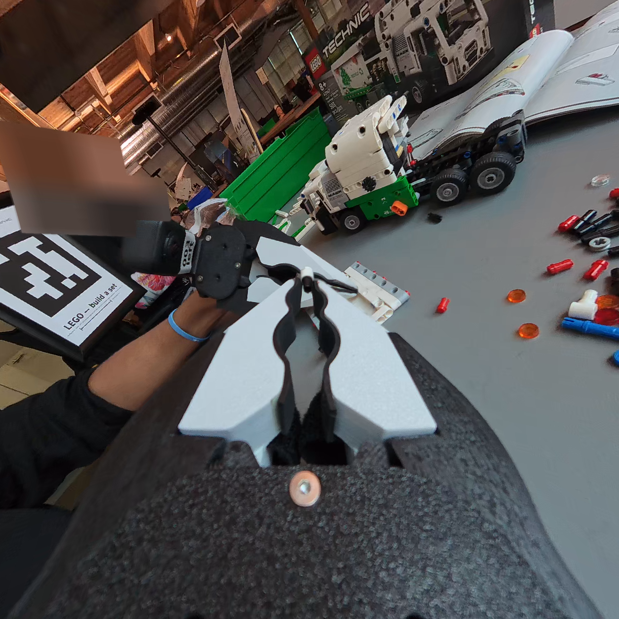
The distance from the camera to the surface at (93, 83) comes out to 438.0 cm.
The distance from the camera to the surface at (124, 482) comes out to 5.4 cm.
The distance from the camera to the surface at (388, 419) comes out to 6.6 cm.
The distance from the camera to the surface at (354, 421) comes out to 6.7 cm.
